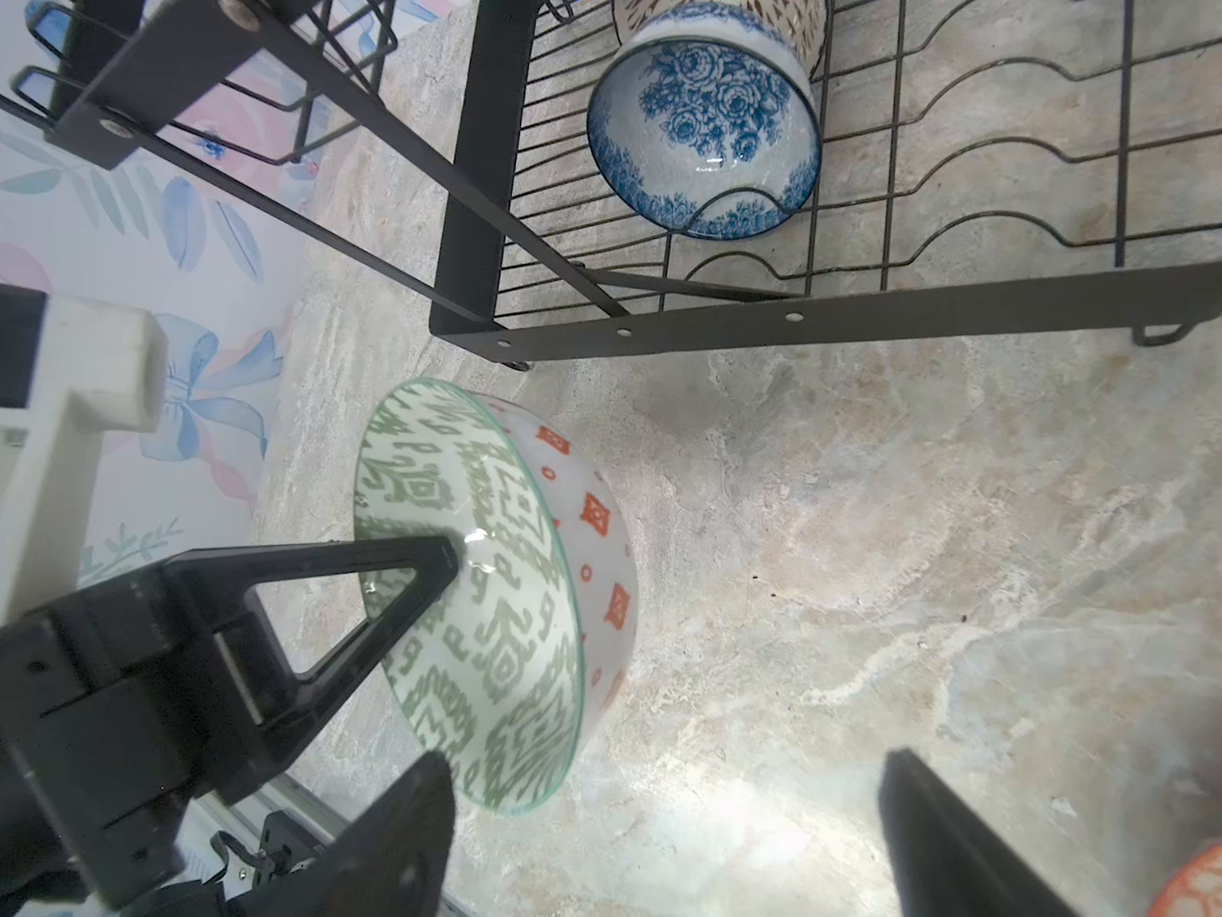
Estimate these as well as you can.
Prompt: Which direction, right or left, would a robot push the dish rack at column 910, row 216 to get it to the blue-white floral bowl at column 699, row 121?
Response: left

Prompt: is the blue-white floral bowl at column 699, row 121 more than 14 centimeters across
Answer yes or no.
Response: no

